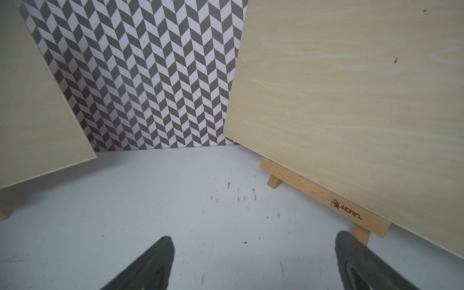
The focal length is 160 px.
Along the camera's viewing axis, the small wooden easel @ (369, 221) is 20.3 cm out.
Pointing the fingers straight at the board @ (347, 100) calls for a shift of 13.5 cm to the right and 4.7 cm up.
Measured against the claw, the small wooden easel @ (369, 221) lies right.
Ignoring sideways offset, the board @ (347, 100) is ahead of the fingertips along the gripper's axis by 15.6 cm.
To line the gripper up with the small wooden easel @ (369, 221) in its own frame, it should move 15.8 cm to the right and 7.9 cm down.
